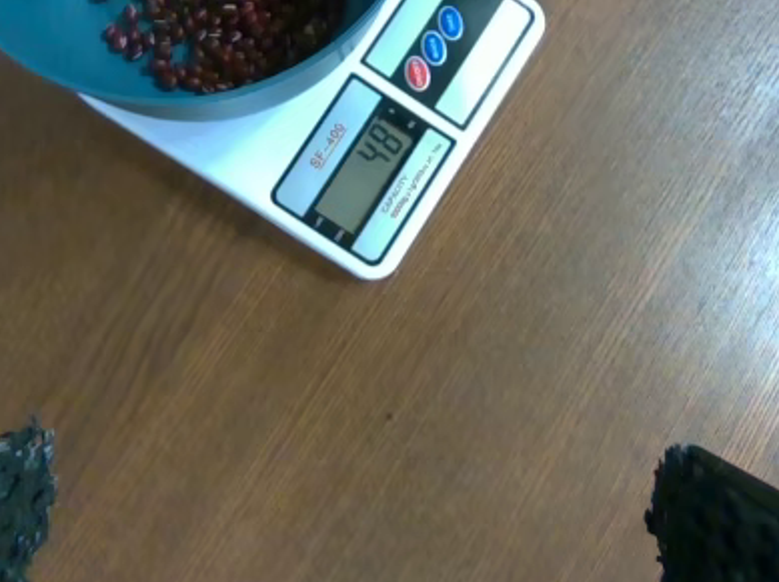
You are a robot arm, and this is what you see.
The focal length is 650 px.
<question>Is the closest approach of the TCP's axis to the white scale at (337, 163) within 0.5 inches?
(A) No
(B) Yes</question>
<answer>(A) No</answer>
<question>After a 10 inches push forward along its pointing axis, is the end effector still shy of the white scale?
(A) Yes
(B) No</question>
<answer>(B) No</answer>
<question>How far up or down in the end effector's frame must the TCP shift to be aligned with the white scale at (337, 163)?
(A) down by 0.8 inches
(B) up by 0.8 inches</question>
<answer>(A) down by 0.8 inches</answer>
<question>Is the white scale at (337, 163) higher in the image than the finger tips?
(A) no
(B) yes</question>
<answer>(B) yes</answer>
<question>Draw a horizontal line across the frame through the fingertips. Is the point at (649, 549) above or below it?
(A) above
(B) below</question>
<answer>(B) below</answer>
